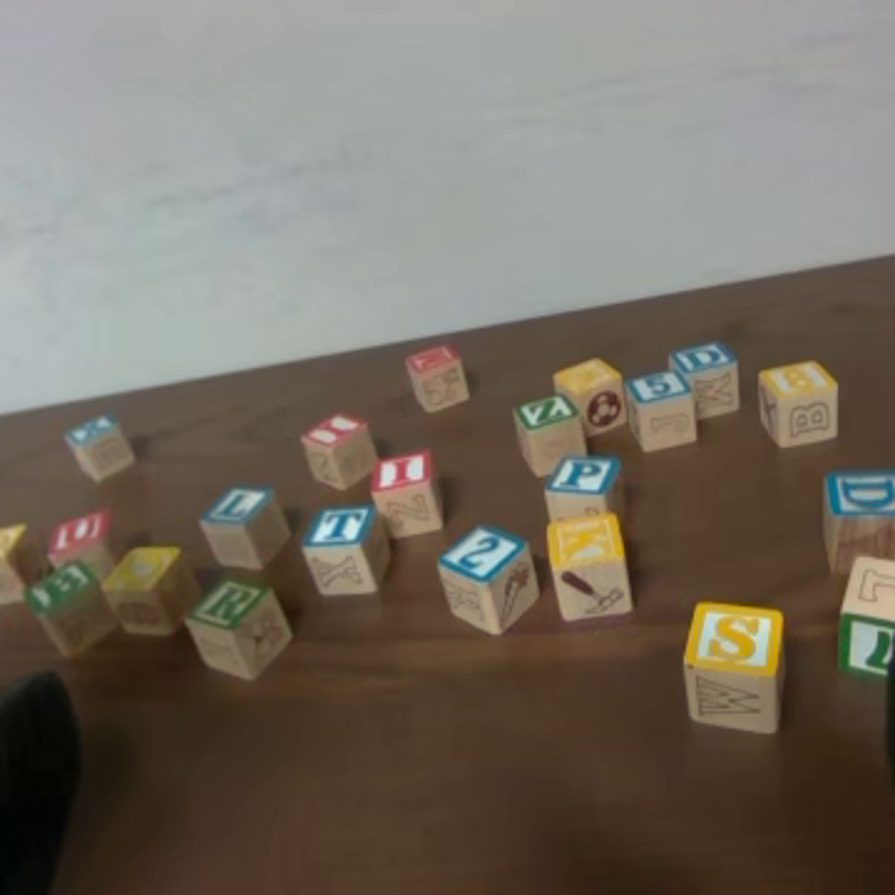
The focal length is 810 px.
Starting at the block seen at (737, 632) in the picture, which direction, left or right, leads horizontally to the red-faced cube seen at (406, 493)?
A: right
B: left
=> B
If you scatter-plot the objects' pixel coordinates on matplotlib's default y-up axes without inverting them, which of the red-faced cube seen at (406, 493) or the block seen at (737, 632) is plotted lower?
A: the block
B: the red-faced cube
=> B
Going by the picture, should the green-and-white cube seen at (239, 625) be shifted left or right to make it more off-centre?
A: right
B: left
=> B
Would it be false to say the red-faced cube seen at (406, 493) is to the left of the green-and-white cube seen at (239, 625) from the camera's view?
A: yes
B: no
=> A
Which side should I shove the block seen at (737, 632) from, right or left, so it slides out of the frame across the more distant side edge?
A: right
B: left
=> A
